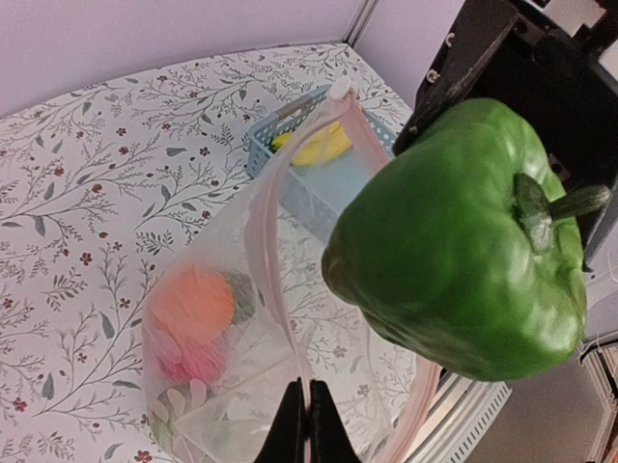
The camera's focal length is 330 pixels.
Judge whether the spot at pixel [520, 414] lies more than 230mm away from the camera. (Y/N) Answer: Y.
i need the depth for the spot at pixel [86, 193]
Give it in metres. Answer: Approximately 0.387m.
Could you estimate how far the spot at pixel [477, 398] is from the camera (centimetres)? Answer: Approximately 43.4cm.
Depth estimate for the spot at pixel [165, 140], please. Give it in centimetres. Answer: Approximately 46.6cm.
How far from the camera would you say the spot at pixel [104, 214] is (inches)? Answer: Approximately 15.2in.
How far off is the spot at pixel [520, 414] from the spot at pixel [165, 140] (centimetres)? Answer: Approximately 77.0cm.
